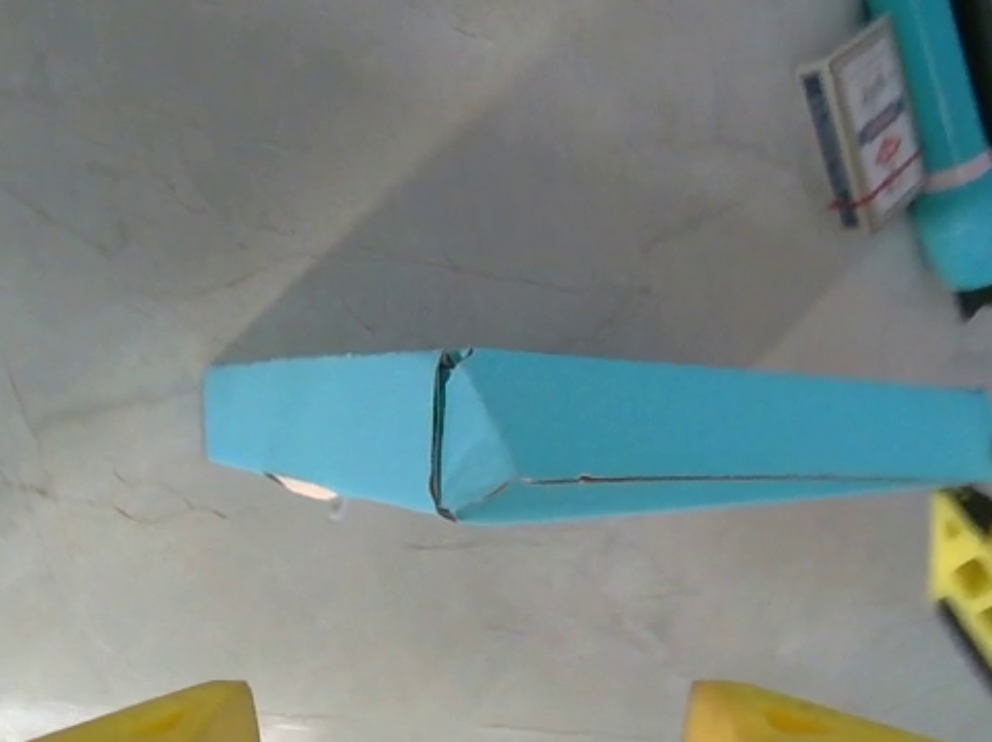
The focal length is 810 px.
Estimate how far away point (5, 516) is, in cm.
21.2
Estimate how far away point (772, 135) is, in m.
0.374
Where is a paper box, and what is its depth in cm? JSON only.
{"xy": [473, 435], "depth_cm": 12.9}
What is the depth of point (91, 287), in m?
0.219
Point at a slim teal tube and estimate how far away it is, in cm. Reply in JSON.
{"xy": [964, 215], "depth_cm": 42.0}
